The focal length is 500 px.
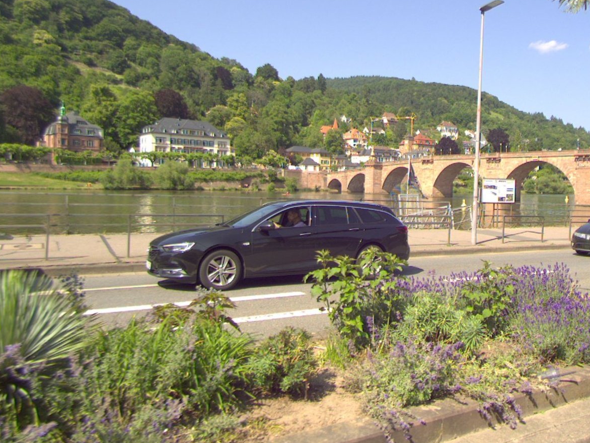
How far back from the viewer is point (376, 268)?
13.1ft

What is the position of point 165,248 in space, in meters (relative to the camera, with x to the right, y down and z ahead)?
(-2.02, 0.40, 8.38)

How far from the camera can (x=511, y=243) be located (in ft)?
48.7

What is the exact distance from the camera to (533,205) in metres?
21.9

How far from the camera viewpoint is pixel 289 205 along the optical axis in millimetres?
8991

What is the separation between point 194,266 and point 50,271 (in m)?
3.44

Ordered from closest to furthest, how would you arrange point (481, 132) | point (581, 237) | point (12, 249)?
1. point (12, 249)
2. point (581, 237)
3. point (481, 132)

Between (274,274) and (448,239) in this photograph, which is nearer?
(274,274)

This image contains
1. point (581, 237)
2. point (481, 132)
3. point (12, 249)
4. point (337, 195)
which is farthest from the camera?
point (337, 195)

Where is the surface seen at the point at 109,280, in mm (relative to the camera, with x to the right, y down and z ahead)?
(-3091, 947, 9071)

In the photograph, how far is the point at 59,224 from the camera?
1416cm

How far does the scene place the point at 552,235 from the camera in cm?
1722

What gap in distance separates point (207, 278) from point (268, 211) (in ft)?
4.93

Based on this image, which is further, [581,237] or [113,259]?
[581,237]

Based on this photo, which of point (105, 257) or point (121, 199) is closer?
point (105, 257)

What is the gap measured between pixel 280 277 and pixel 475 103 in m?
9.20

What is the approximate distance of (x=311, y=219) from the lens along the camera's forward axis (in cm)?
910

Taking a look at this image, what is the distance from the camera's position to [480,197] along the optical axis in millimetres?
20248

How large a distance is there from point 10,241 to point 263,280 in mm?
6613

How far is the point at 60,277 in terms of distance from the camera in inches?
364

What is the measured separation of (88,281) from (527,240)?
13018mm

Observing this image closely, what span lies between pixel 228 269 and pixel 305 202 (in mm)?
1795

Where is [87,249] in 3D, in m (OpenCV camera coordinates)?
(-4.35, 0.56, 11.46)
